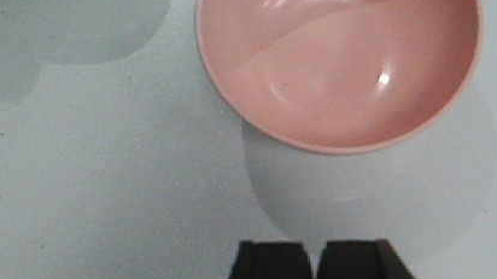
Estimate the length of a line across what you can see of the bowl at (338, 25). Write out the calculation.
True size ~ 14.0 cm
Opposite edges: (196, 24), (480, 24)
Size in pixels = 480 - 196 = 284 px
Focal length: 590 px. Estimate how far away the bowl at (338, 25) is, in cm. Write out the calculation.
Depth = focal length * true size / size in pixels = 590 * 14.0 / 284 = 29.1 cm
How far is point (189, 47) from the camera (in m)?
0.339
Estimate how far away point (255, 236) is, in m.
0.307
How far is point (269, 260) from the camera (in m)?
0.099
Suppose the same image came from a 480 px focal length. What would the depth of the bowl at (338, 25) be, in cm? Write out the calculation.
Depth = focal length * true size / size in pixels = 480 * 14.0 / 284 = 23.7 cm
